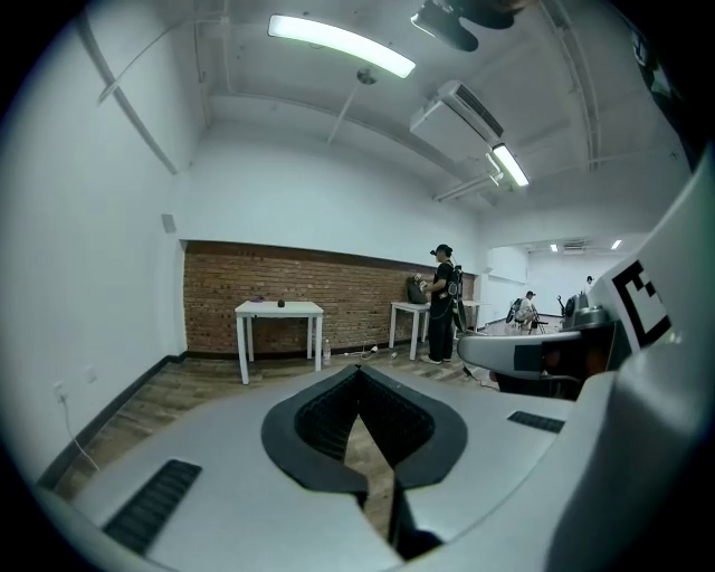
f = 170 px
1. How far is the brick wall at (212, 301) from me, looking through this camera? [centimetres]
about 165.5 cm
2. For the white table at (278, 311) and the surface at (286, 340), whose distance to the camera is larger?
the surface at (286, 340)
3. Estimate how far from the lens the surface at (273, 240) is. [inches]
about 72.0 in
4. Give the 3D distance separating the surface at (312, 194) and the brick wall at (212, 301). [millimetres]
about 1807 mm
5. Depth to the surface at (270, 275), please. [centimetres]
about 195.3 cm
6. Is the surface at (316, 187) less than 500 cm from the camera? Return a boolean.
true
